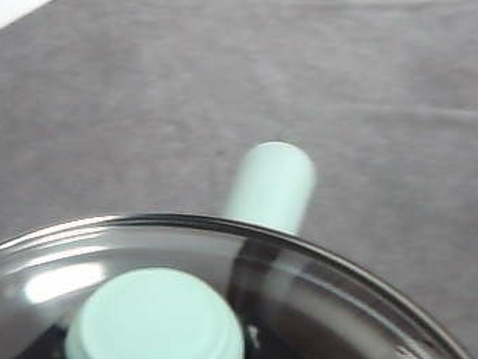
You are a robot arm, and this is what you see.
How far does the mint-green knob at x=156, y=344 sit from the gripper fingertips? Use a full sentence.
From the end effector fingertips to the mint-green knob at x=156, y=344 it is 2 cm.
